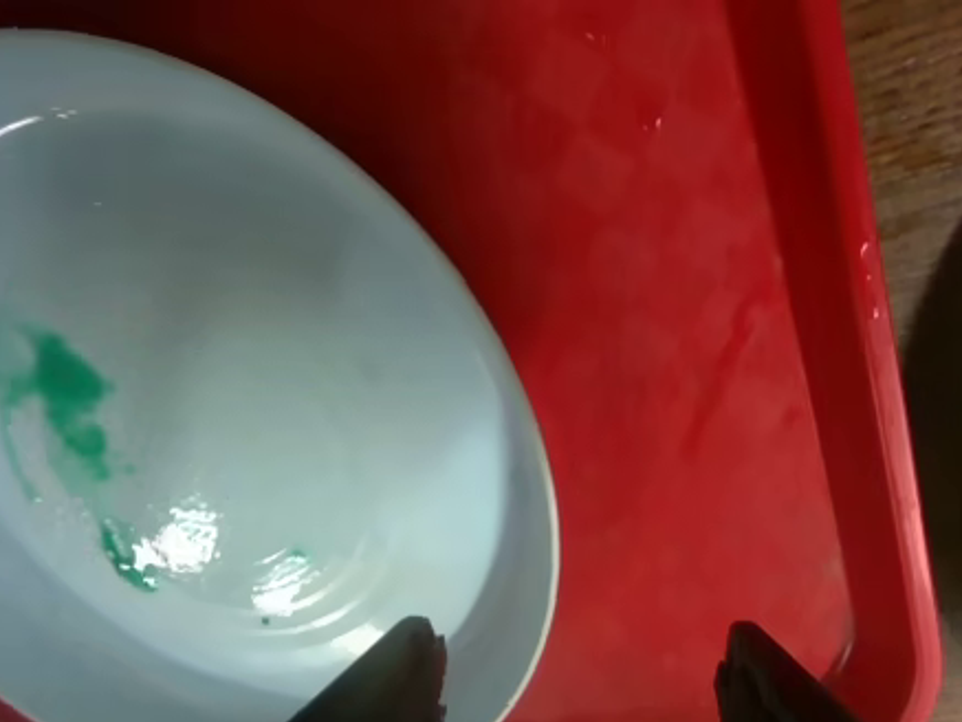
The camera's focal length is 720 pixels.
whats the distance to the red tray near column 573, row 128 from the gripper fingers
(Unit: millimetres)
93 millimetres.

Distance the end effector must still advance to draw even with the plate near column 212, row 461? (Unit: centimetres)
7.9 centimetres.

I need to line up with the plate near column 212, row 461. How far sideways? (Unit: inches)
3.5 inches left.

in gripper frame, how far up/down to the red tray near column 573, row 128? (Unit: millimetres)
61 millimetres up.

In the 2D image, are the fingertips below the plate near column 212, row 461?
Yes.

